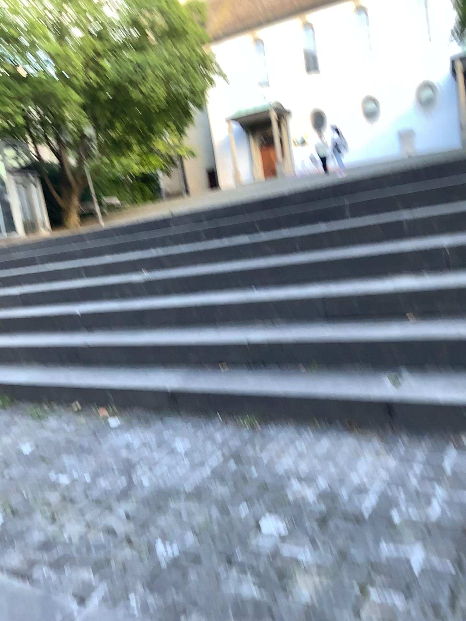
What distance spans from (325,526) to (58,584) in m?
0.81

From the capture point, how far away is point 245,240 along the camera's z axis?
13.5 feet

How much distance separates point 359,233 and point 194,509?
2.30m

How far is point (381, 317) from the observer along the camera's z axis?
2607mm

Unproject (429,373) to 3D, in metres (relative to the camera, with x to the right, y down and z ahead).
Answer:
(0.85, 0.30, 2.21)

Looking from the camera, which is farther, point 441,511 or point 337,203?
point 337,203

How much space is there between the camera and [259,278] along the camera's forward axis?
11.5 ft

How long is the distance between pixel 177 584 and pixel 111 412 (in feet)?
5.45

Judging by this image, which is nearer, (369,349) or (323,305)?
(369,349)

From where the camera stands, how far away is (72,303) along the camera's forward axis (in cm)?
442

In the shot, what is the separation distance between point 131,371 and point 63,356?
29.0 inches

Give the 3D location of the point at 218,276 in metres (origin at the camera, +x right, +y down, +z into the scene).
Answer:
(-0.10, -0.20, 3.78)

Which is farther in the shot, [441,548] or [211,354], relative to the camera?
[211,354]

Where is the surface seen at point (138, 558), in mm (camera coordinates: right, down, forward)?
(-287, 781, 1588)

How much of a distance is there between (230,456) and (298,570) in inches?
32.0

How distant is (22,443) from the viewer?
2.75m

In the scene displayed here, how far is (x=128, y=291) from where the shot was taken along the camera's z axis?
4207 mm

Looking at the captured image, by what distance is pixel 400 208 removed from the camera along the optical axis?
3539mm

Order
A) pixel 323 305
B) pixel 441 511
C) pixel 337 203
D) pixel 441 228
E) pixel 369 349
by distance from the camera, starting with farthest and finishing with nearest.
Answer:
pixel 337 203, pixel 441 228, pixel 323 305, pixel 369 349, pixel 441 511

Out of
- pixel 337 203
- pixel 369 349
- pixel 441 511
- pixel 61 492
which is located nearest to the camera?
pixel 441 511

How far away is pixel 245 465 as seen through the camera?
2.08 metres

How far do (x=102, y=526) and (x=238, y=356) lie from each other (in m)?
1.26

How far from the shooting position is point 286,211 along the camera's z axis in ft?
14.1
